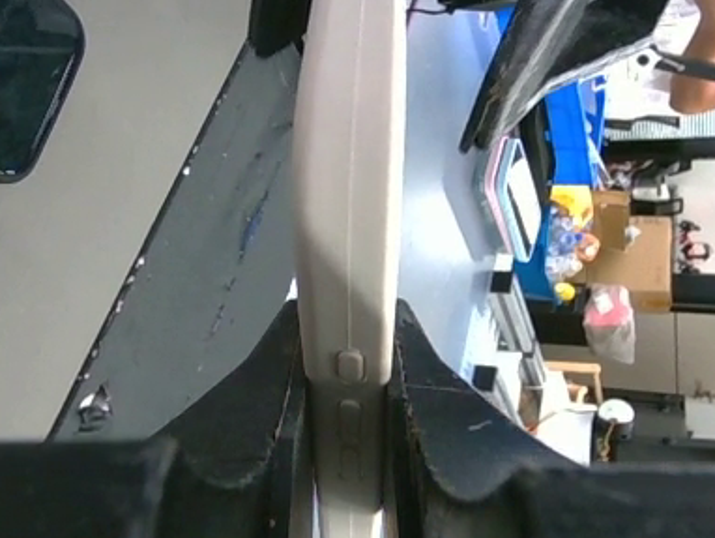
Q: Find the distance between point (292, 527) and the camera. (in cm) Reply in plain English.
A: It's roughly 8.3 cm from the lens.
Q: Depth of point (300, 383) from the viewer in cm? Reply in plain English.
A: I'd say 10.0 cm.
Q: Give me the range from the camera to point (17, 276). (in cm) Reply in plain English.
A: Estimated at 27.0 cm.
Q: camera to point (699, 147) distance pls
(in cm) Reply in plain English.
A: I'd say 474.3 cm.
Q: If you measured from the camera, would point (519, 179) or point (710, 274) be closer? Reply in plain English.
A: It's point (519, 179).
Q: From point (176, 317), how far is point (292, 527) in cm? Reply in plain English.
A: 28.0 cm
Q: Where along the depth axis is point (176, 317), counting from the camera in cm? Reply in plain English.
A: Depth: 35.1 cm.
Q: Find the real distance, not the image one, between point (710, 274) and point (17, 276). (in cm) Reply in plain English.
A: Just about 487.0 cm.
